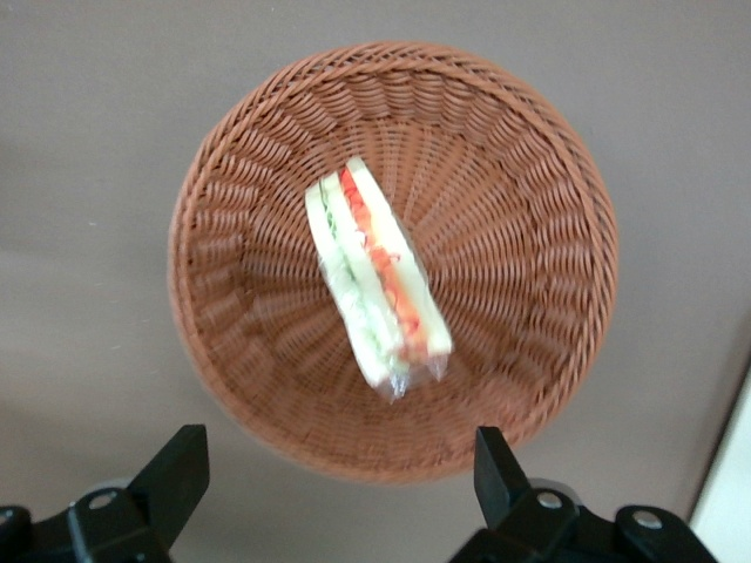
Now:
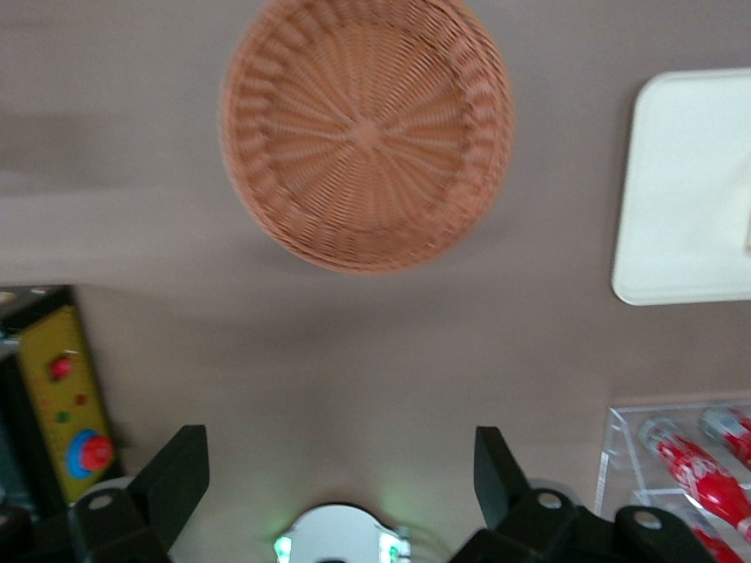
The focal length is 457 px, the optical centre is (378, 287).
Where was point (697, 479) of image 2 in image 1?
out of view
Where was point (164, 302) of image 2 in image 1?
[36, 423]
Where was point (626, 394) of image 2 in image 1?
out of view
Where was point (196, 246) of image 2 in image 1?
[104, 359]
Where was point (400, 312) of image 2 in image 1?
[373, 519]
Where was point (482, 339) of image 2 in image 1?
out of view
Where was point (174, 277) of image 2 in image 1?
[60, 392]
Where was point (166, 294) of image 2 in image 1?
[41, 413]
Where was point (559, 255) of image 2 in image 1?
[616, 495]
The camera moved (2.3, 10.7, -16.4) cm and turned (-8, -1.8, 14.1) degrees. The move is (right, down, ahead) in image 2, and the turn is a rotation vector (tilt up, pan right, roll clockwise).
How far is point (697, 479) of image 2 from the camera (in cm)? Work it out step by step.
In image 1: out of view, so can't triangulate
Depth ~ 54.9 cm
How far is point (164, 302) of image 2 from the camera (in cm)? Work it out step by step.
In image 1: (36, 423)
Lens distortion: small
Corrected for the turn = (36, 423) rotated by (8, 1.8, -14.1) degrees = (104, 426)
Shift in y = 426 - 302 = 124 px
Pixels from centre = 426 - 287 = 139 px
Depth = (focal length * move down - pixels from centre * move ahead) / shift = (457 * 10.7 - 139 * (-16.4)) / 124 = (4889.9 - (-2279.6)) / 124 = 7169.5 / 124 = 57.8 cm
